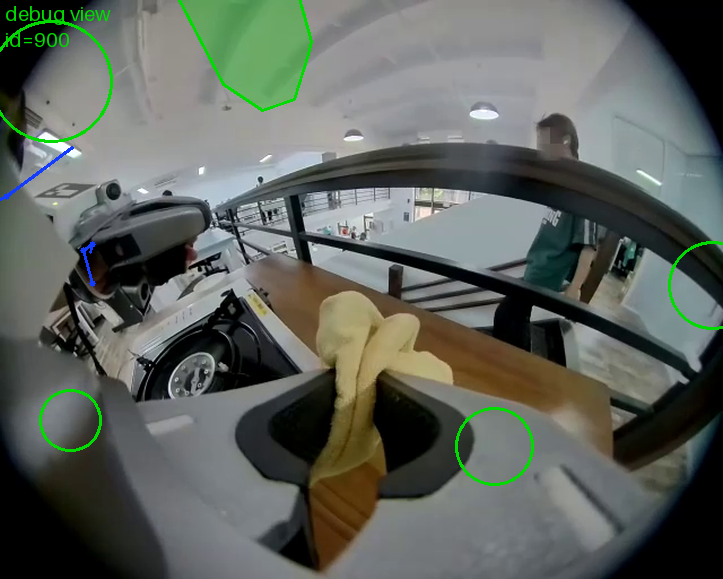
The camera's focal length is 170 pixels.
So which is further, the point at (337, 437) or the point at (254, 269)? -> The point at (254, 269) is deeper.
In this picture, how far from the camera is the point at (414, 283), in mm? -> The depth is 2148 millimeters.
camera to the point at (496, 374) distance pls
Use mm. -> 184 millimeters or so.
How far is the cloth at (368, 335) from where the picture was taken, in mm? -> Maybe 103 millimeters.
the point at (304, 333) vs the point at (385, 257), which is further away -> The point at (385, 257) sits farther back.
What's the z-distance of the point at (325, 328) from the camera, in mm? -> That's 103 millimeters.
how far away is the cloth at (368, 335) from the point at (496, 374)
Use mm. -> Roughly 222 millimeters in a straight line.
